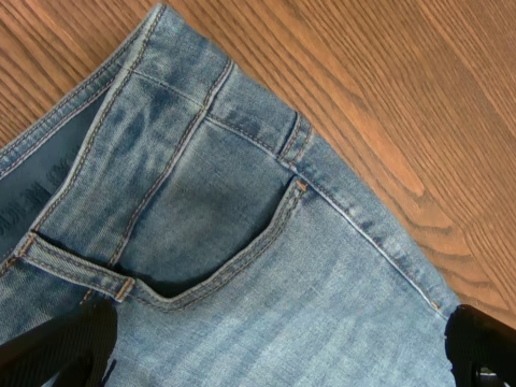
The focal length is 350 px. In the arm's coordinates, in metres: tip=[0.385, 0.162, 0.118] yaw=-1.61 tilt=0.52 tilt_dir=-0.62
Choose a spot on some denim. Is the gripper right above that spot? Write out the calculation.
Denim: pixel (171, 202)
Going straight down, the gripper lands at: (222, 243)
Error right in the image ≈ -0.029 m
Error up in the image ≈ 0.025 m
Image right, in the arm's axes = (cos(yaw), sin(yaw)) = (cos(-1.61), sin(-1.61)) = (-0.039, -0.999)
Image up, in the arm's axes = (-sin(yaw), cos(yaw)) = (0.999, -0.039)
Move = error right × image right + error up × image up = -0.029 × (-0.039, -0.999) + 0.025 × (0.999, -0.039) = (0.026, 0.028) m
New position = tip + move = (0.385, 0.162) + (0.026, 0.028) = (0.411, 0.190) m
Distance to move = √(0.026² + 0.028²) = 0.038 m
Lined up (within 0.02 m)? 0.038 ≥ 0.02, so no
